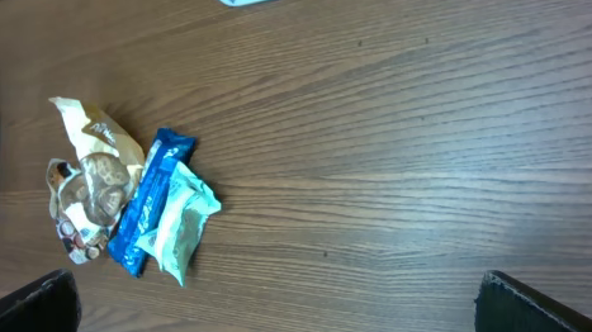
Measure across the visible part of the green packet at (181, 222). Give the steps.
Real size ≈ 10.4 cm
Edges: (160, 264), (202, 182)
Size in the image = √((202 − 160)² + (264 − 182)²) = 92 px
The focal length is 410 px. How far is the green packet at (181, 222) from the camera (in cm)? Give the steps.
Depth = focal length × real size ÷ size in the image = 410 × 10.4 ÷ 92 = 46.3 cm
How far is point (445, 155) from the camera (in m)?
0.376
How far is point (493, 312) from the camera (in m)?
0.088
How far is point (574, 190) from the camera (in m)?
0.326
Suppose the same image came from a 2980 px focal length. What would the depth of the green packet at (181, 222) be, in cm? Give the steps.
Depth = focal length × real size ÷ size in the image = 2980 × 10.4 ÷ 92 = 336.9 cm
